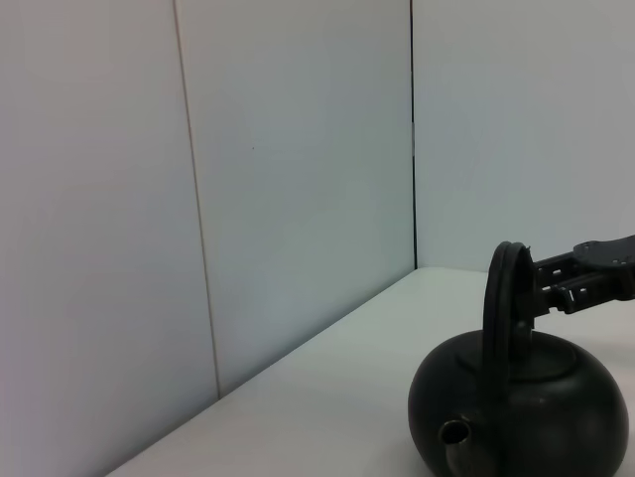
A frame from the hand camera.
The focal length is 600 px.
teapot in frame: yes
camera depth of the surface at [82, 320]: 42.5 cm
camera-nearest of the surface at [31, 156] and the surface at [508, 208]: the surface at [31, 156]
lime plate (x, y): not visible
